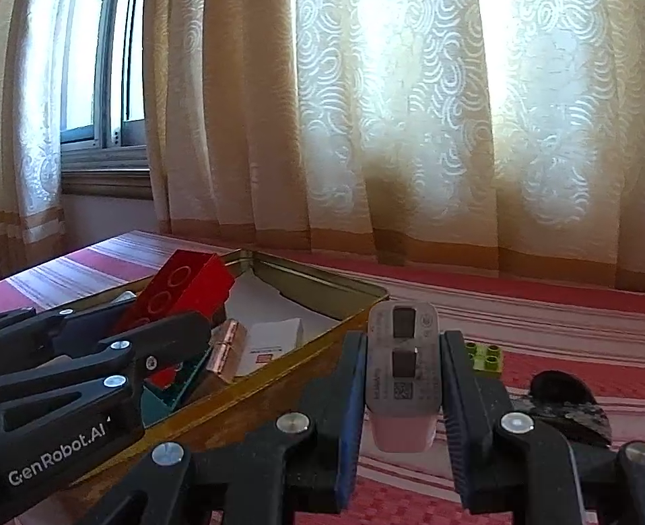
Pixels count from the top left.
Depth to point column 634, row 344, please. (in cm)

approximately 29.4 cm

In terms of distance from the camera, does point column 221, row 50 exceed point column 137, row 491? (Y/N)

Y

From point column 387, row 338, how far is point column 415, row 472? (in cm)

approximately 14.2 cm

